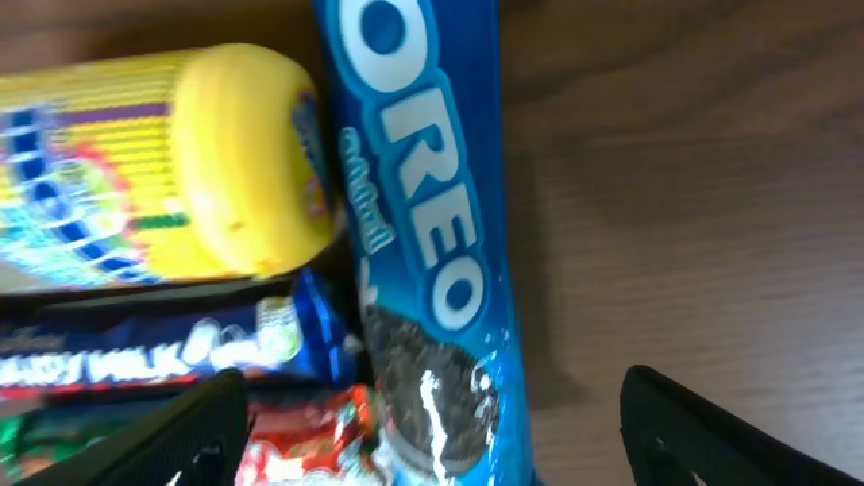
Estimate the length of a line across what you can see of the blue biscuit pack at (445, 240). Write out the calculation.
True size ≈ 3.8 cm
Edge pixels: (353, 248), (504, 236)
Size in pixels = √((504 − 353)² + (248 − 236)²) = 151 px
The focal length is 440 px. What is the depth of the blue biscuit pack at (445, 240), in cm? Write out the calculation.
Distance = focal length × true size ÷ size in pixels = 440 × 3.8 ÷ 151 = 11.1 cm
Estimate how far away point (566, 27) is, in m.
0.13
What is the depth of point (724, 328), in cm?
14.4
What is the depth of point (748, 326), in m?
0.14
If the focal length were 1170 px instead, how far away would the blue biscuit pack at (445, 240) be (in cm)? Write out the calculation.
Distance = focal length × true size ÷ size in pixels = 1170 × 3.8 ÷ 151 = 29.4 cm
